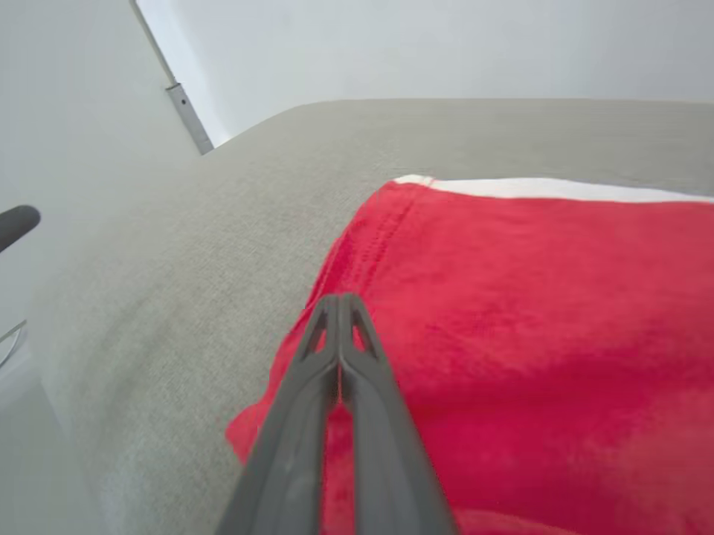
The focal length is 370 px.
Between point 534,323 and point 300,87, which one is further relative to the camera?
point 300,87

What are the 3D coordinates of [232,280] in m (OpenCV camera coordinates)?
(-0.083, 0.009, 0.240)

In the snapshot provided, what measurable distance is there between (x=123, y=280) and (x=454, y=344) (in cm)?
29.4

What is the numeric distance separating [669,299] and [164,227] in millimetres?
368

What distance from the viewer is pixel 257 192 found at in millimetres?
330

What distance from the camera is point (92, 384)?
225mm

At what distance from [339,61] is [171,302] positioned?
602mm

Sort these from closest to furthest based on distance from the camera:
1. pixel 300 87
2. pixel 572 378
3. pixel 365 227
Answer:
1. pixel 572 378
2. pixel 365 227
3. pixel 300 87

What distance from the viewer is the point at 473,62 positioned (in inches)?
21.66

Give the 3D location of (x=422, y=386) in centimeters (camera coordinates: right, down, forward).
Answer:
(1.9, 3.4, 10.2)

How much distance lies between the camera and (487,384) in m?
0.099

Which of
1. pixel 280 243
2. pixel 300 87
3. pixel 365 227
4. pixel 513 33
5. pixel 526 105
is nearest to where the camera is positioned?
pixel 365 227

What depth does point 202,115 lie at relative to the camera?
1.072 m

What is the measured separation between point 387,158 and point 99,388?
0.263 meters

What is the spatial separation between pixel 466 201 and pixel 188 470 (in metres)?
0.169

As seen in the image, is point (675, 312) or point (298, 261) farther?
point (298, 261)

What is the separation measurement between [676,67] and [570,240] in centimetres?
46.2

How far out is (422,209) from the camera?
0.150m

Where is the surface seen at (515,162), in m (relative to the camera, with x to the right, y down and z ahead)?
(0.103, -0.069, 0.246)

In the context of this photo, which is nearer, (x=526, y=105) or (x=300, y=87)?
(x=526, y=105)

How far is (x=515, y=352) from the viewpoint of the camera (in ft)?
0.334

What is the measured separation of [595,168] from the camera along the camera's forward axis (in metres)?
0.218

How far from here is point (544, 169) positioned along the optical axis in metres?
0.230
